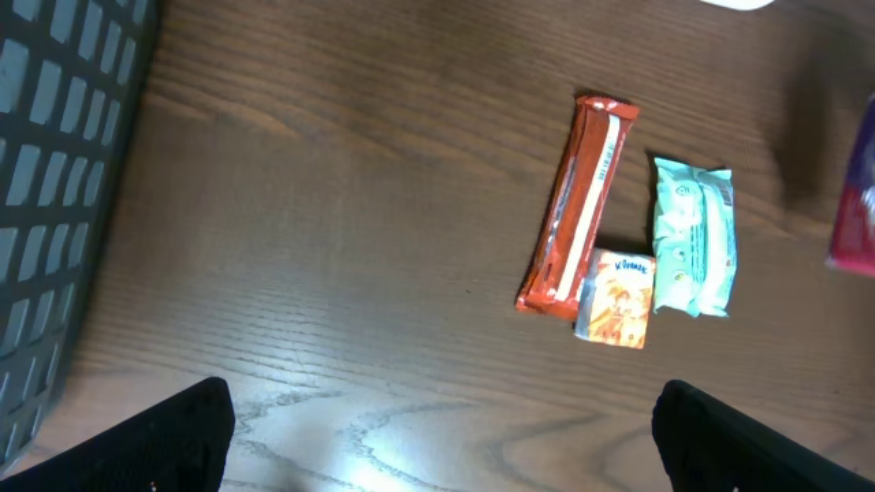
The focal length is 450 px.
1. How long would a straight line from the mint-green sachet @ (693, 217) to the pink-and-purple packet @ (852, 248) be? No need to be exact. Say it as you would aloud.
one hundred eighteen millimetres
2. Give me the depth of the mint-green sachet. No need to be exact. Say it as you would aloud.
three hundred forty-two millimetres
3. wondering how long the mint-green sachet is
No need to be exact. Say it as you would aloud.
one hundred twenty-one millimetres
